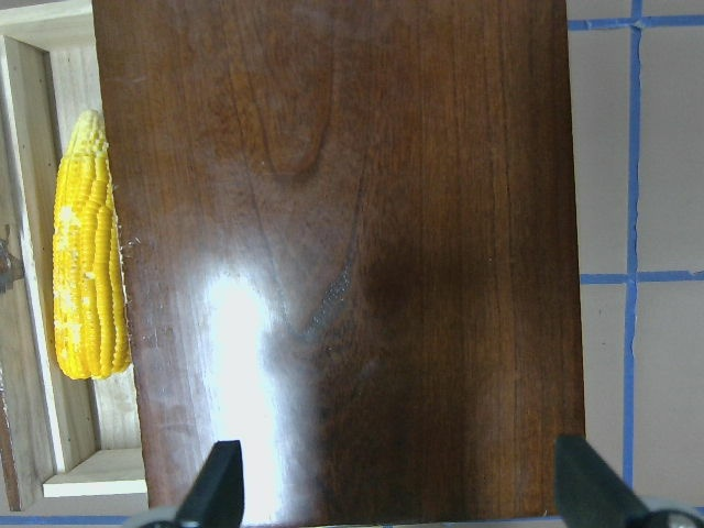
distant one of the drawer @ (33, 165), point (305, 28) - The drawer @ (33, 165)
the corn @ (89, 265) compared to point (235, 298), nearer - Point (235, 298)
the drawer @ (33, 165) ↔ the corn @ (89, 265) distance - 3.6 inches
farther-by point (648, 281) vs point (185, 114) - 8.1 inches
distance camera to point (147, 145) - 11.2 inches
